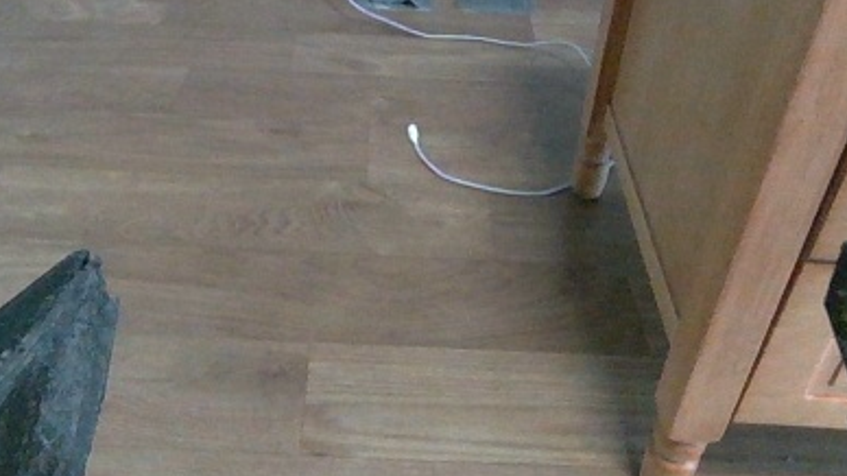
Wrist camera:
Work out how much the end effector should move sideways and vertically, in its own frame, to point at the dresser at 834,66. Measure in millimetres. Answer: right 215, down 122
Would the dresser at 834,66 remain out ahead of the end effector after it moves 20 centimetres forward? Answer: Yes.
